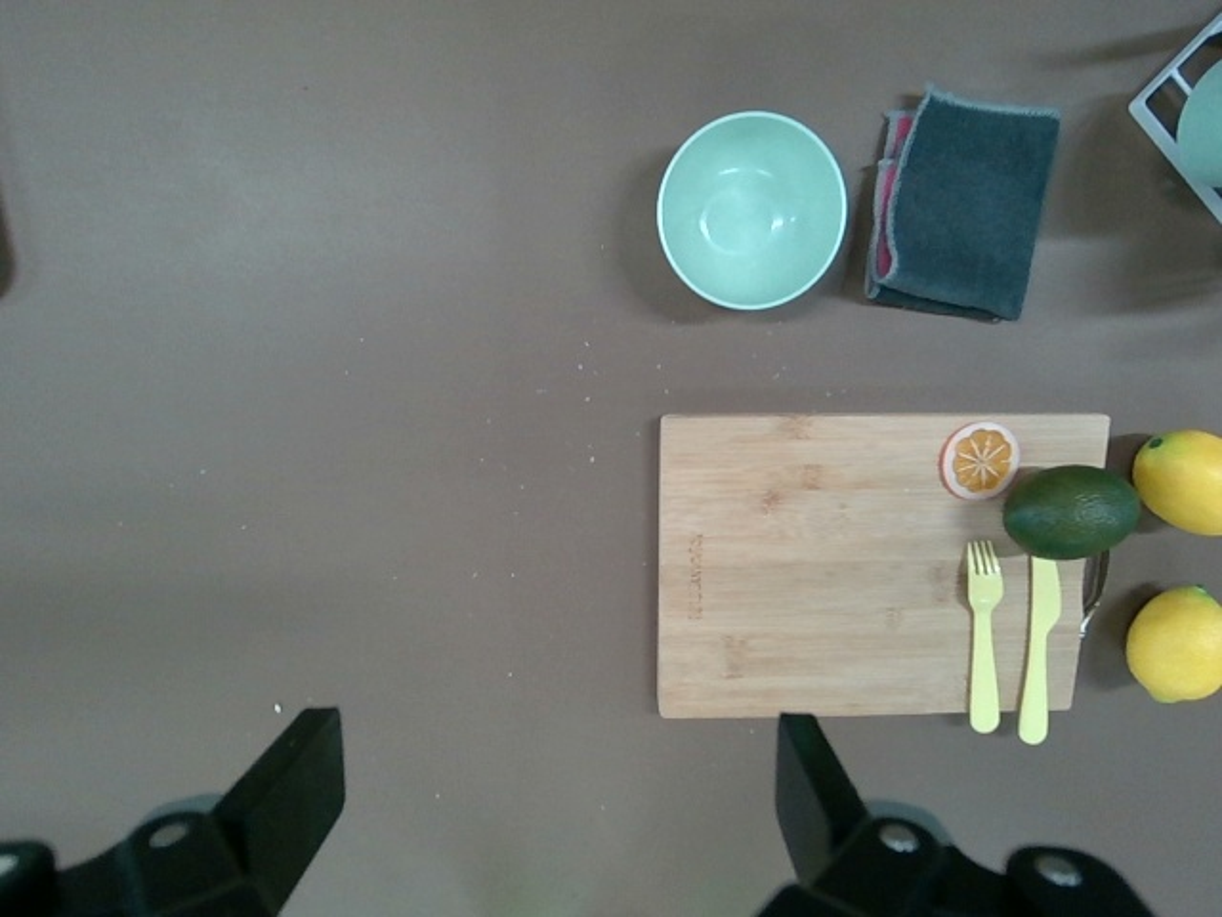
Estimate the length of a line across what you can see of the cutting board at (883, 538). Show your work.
Real span: about 23.5 cm
Edge pixels: (883, 415), (883, 713)
Span in pixels = 713 - 415 = 298 px
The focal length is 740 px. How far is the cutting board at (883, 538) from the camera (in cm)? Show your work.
Depth = focal length * real span / span in pixels = 740 * 23.5 / 298 = 58.4 cm
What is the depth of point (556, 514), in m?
0.554
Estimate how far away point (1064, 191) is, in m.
0.513
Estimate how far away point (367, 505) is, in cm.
55.1
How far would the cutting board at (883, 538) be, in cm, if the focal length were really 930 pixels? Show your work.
Depth = focal length * real span / span in pixels = 930 * 23.5 / 298 = 73.3 cm
